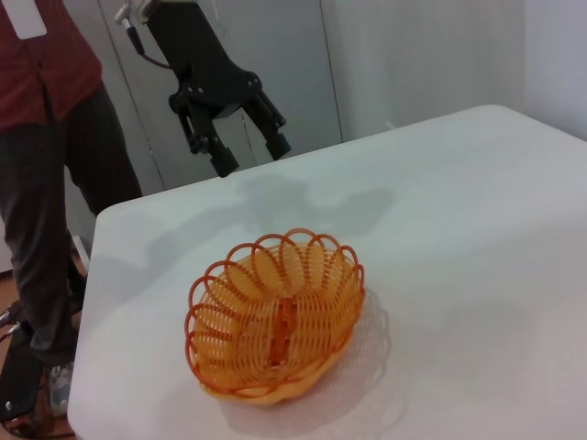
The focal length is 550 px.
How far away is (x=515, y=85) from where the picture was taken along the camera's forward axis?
89.4 centimetres

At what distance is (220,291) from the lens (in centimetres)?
46.7

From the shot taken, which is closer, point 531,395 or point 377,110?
point 531,395

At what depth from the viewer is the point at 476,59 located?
998mm

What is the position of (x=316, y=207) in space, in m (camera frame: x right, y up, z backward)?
(0.020, 0.017, -0.656)

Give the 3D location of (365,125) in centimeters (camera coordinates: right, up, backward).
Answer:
(21.5, 31.7, -181.3)

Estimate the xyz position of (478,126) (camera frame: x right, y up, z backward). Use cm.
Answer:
(25.3, 13.5, -79.2)

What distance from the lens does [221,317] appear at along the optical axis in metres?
0.46

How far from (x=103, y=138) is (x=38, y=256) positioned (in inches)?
12.77

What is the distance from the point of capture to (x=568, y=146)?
696mm

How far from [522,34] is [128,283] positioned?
656mm

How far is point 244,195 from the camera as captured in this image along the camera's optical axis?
0.72 meters

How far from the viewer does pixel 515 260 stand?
51.1 centimetres

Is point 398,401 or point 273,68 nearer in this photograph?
point 398,401

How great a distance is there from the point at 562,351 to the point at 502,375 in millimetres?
51

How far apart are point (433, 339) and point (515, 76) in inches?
23.70

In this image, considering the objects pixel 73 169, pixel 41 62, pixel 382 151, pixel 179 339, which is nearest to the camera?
pixel 179 339

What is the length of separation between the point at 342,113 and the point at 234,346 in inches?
67.65

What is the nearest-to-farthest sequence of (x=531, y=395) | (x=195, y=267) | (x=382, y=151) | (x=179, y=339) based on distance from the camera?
(x=531, y=395) < (x=179, y=339) < (x=195, y=267) < (x=382, y=151)

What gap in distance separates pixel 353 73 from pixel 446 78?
683 mm

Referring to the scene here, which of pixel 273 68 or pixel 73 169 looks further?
pixel 273 68

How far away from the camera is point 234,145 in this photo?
7.003 ft

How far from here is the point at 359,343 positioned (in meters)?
0.45
